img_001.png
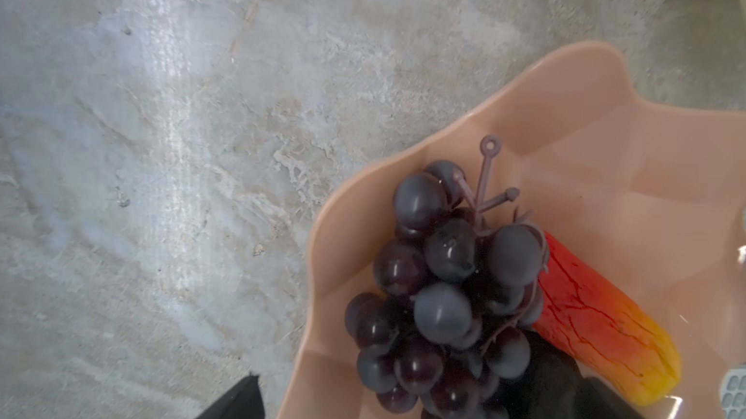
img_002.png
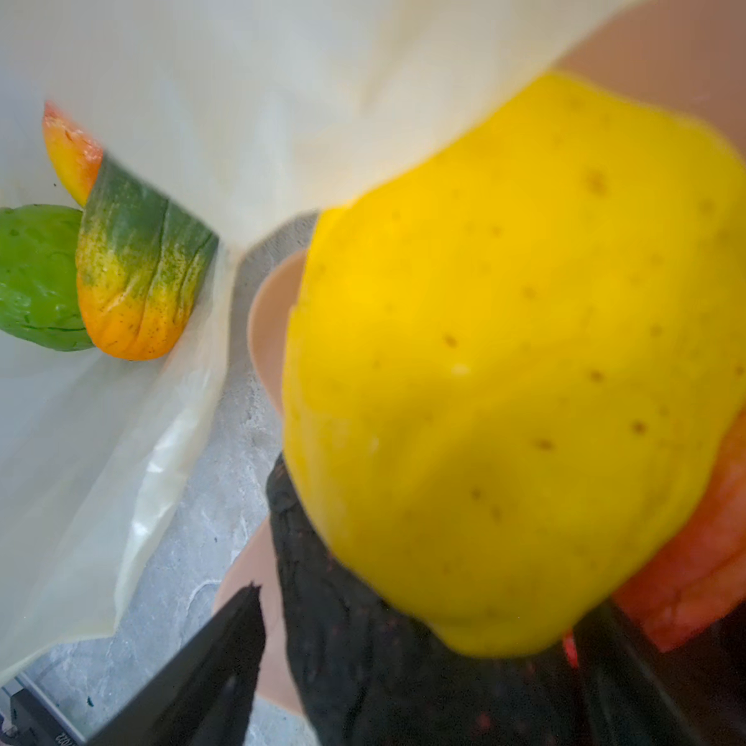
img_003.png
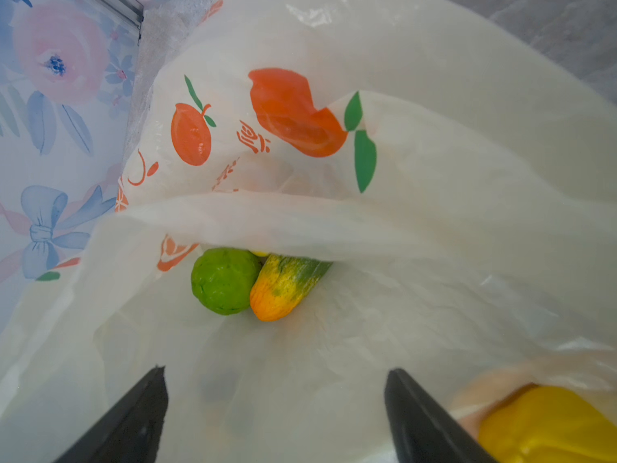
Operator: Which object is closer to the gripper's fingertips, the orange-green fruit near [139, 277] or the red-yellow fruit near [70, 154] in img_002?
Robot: the orange-green fruit
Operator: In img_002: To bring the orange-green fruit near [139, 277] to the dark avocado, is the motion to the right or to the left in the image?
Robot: right
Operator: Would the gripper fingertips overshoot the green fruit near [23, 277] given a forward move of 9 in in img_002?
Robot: yes
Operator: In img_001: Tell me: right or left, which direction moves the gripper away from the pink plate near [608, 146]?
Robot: left
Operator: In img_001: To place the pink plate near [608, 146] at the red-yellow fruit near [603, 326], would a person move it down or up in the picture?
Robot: down
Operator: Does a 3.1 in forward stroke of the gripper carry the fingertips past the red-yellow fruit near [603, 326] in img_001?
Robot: yes
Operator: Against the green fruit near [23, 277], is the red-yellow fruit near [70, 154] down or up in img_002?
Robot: up
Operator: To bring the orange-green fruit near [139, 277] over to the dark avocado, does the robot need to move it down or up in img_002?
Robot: down
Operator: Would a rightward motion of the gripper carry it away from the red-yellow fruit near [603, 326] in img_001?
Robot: no
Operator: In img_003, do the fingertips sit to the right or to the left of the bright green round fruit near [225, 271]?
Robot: right
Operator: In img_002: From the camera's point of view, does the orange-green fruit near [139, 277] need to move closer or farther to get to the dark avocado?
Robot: closer
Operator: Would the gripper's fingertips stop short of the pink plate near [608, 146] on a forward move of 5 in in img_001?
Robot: no
